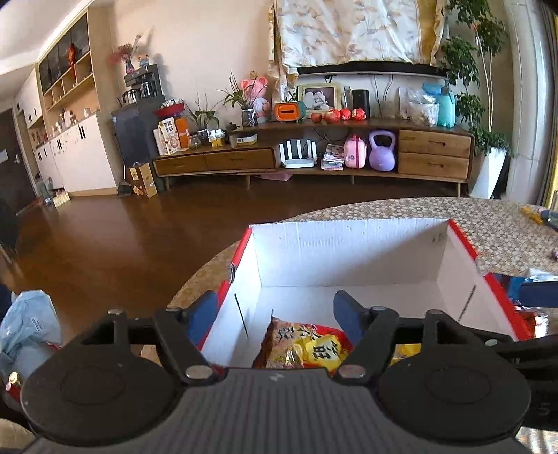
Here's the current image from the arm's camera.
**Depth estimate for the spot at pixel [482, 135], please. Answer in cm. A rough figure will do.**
Depth: 118 centimeters.

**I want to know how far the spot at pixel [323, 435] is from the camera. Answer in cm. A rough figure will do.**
The depth is 4 centimeters.

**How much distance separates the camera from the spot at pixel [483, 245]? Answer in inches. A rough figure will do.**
15 inches.

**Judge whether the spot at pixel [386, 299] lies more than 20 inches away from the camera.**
Nope

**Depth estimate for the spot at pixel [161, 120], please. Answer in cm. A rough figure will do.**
It's 209 centimeters away.

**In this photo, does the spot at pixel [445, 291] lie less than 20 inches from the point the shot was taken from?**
Yep

